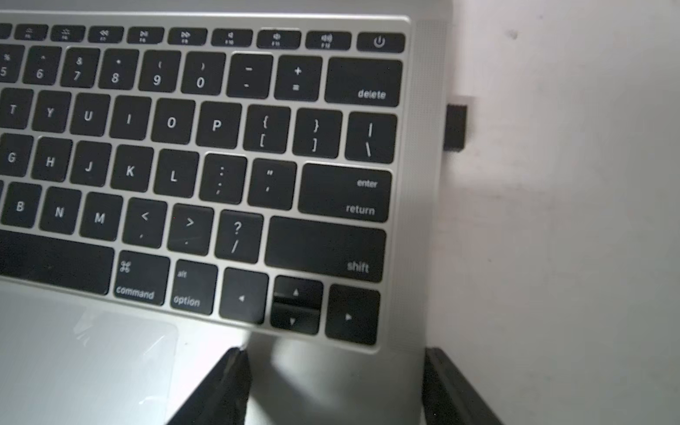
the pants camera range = no pants in this image
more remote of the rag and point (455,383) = not found
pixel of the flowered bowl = flowered bowl not found
